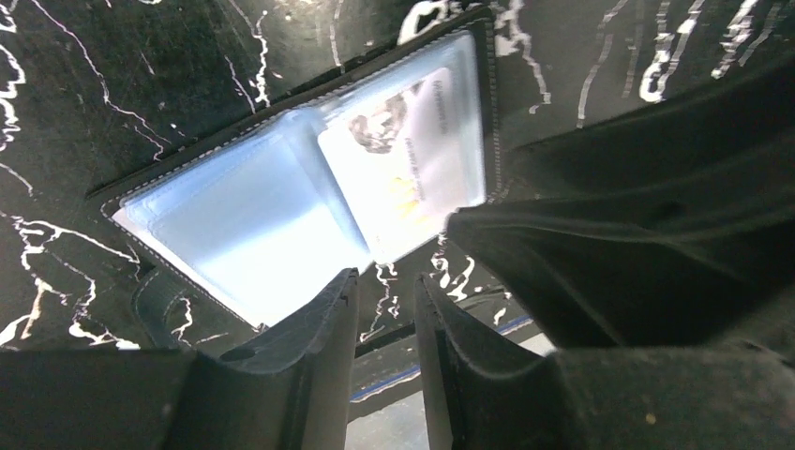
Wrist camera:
**How far do I shift left or right to line up with the card holder located at (310, 194), in millimetres? Roughly is fine.**
30 millimetres to the left.

